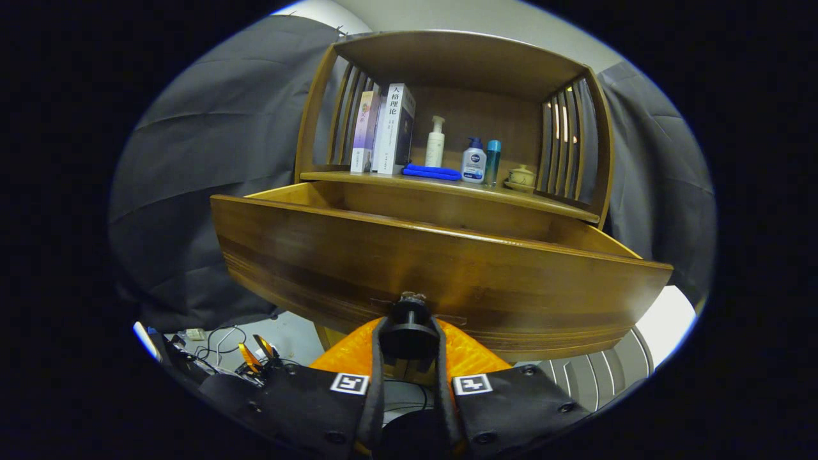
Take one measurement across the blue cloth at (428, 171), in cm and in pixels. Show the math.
Actual size ≈ 13.2 cm
Opposite edges: (403, 168), (460, 175)
Size in pixels = √((460 − 403)² + (175 − 168)²) = 57 px
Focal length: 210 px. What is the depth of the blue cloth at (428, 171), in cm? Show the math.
Distance from the camera = focal length × actual size ÷ size in pixels = 210 × 13.2 ÷ 57 = 48.6 cm
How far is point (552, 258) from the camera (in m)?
0.115
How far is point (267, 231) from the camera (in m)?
0.149
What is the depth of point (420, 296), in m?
0.141
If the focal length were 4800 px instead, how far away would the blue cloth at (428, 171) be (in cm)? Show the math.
Distance from the camera = focal length × actual size ÷ size in pixels = 4800 × 13.2 ÷ 57 = 1111.6 cm
